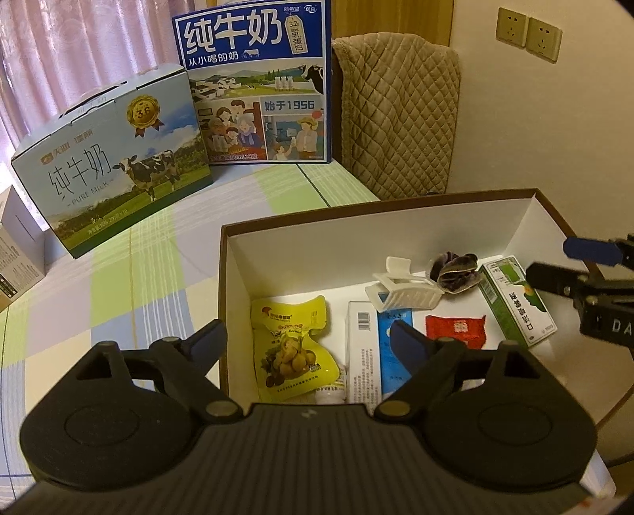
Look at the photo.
1. Tell which is farther away: the spot at pixel (341, 139) or the spot at pixel (174, 429). Answer in a sentence.
The more distant is the spot at pixel (341, 139).
2. In this picture, how far from the camera is the spot at pixel (406, 89)? Measure in mm. A rough figure will do. Answer in a sentence.
It's 571 millimeters away.
3. I'm checking: the spot at pixel (346, 246) further than 110 millimeters from the camera?
yes
